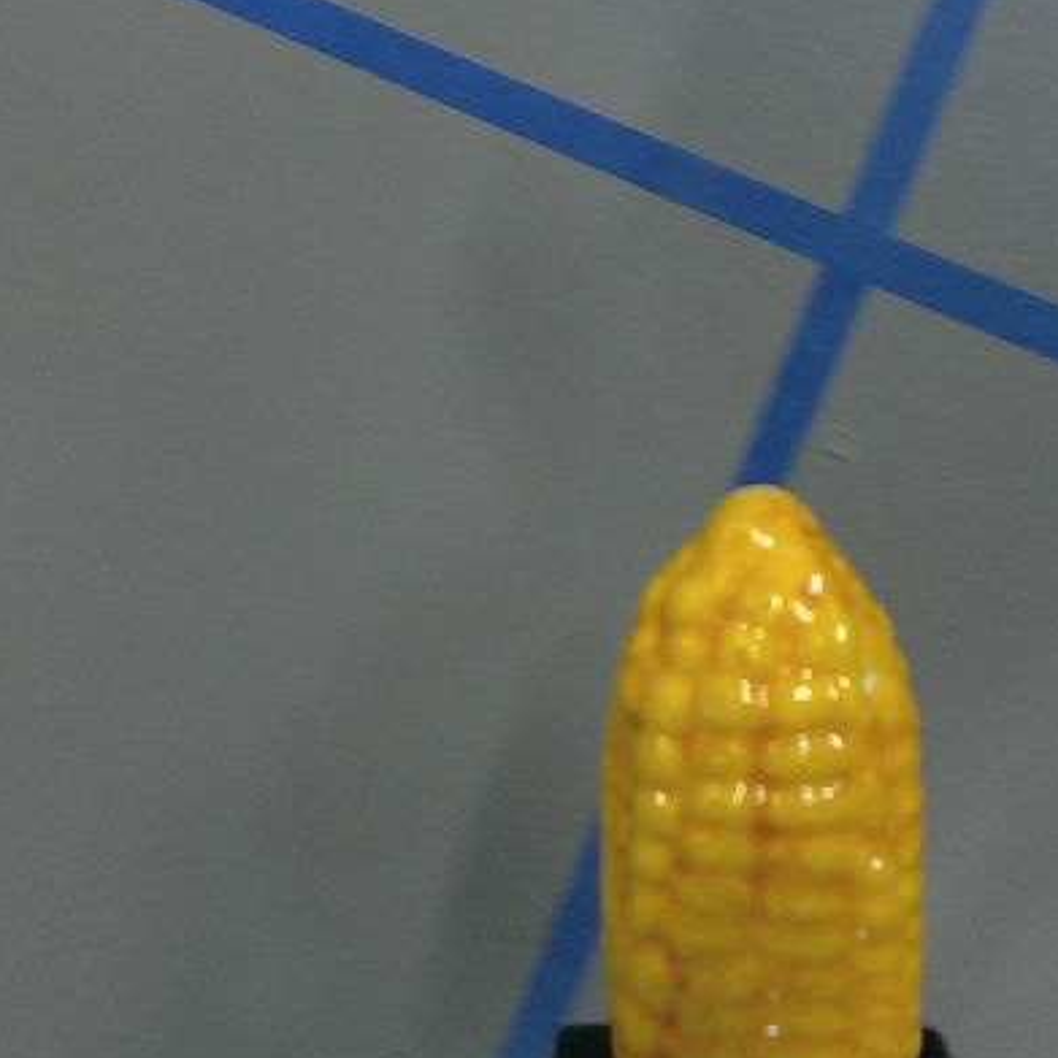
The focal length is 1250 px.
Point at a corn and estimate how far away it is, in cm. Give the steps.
Pixel: (761, 764)
Endpoints: (604, 777), (918, 777)
Span in pixels = 918 - 604 = 314 px
Actual span ~ 3.4 cm
Distance from the camera = focal length * actual span / span in pixels = 1250 * 3.4 / 314 = 13.5 cm
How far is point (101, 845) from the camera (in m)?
0.284
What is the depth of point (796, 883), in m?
0.124
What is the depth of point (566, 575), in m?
0.264
